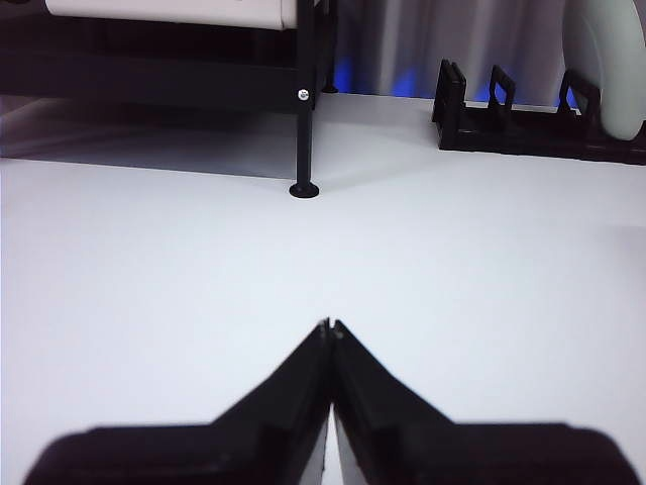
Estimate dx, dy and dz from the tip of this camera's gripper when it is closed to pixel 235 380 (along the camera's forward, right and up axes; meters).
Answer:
(0.122, -0.053, -0.049)

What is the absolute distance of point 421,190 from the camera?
457mm

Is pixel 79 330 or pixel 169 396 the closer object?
pixel 169 396

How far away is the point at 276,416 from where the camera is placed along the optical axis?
8.0 cm

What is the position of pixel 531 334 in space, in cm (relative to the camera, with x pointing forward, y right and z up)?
(29.2, 12.7, -5.8)

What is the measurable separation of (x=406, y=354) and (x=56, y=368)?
200mm

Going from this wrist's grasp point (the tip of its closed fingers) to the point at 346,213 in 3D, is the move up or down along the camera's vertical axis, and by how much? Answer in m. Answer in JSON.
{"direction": "up", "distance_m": 0.054}

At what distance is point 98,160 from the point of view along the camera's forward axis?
0.49 metres

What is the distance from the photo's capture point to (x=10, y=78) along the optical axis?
15.33 inches

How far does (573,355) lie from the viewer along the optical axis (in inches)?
10.98

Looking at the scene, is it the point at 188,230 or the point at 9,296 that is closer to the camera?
the point at 9,296

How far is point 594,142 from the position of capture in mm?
531

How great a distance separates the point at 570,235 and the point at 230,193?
307 millimetres

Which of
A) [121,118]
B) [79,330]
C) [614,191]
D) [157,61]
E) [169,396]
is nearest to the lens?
[169,396]

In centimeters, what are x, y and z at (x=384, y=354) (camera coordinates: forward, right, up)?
(27.5, 3.2, -6.6)

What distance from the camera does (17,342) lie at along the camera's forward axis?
27.2 cm

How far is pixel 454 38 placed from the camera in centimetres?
69.7

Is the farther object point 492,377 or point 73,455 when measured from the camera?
point 492,377

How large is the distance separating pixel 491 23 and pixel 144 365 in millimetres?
667

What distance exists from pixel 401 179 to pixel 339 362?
1.293ft

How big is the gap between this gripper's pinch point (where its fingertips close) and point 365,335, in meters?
0.16

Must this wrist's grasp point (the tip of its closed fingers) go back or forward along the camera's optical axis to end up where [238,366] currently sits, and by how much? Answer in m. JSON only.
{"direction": "forward", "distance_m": 0.130}

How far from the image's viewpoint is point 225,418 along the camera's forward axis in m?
0.08

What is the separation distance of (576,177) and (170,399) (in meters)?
0.46

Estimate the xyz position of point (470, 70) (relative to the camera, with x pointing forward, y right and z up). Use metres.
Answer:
(0.719, 0.219, 0.270)

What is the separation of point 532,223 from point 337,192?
0.591 feet

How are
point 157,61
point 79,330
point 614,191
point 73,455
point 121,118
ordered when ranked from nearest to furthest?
point 73,455 → point 79,330 → point 157,61 → point 614,191 → point 121,118
